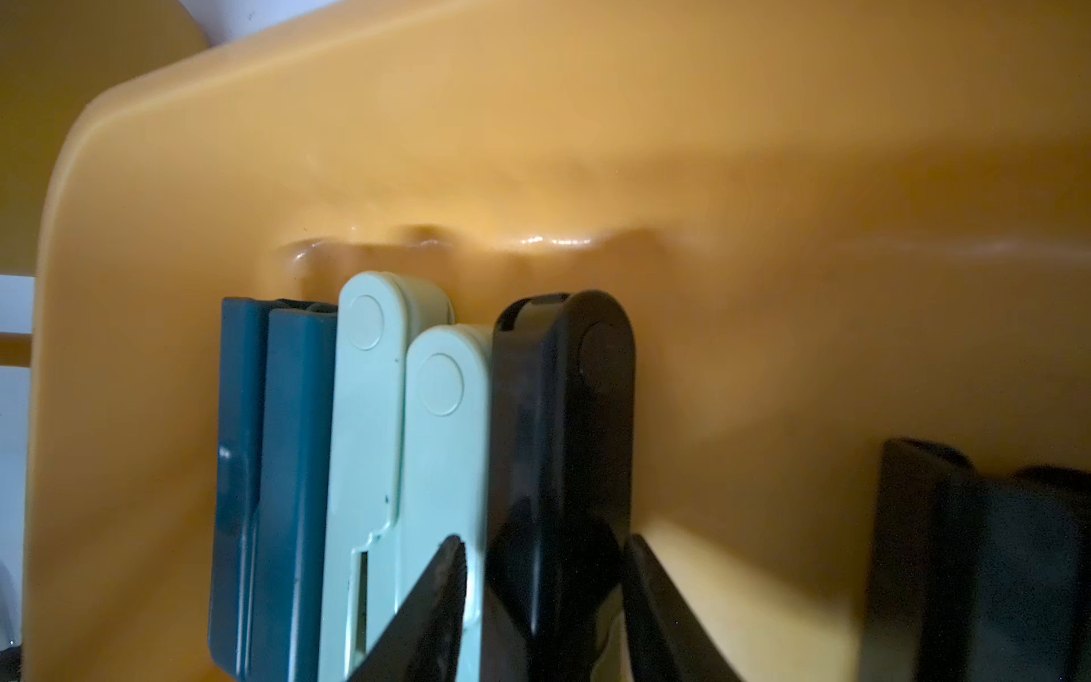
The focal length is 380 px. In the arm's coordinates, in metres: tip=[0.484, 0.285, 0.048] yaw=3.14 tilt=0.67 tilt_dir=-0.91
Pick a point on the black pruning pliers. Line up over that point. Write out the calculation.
Black pruning pliers: at (560, 413)
Spot straight below the gripper: (544, 554)
Gap right in the picture ≈ 0.009 m
Gap up in the picture ≈ 0.034 m
Picture right, in the arm's axes = (cos(yaw), sin(yaw)) = (cos(3.14), sin(3.14)) = (-1.000, 0.002)
Picture up, in the arm's axes = (-sin(yaw), cos(yaw)) = (-0.002, -1.000)
Move = gap right × picture right + gap up × picture up = 0.009 × (-1.000, 0.002) + 0.034 × (-0.002, -1.000) = (-0.009, -0.034) m
New position = tip + move = (0.484, 0.285) + (-0.009, -0.034) = (0.475, 0.251) m
Length of the move = √((-0.009)² + (-0.034)²) = 0.035 m
Lined up before the move (within 0.02 m)? 0.035 ≥ 0.02, so no
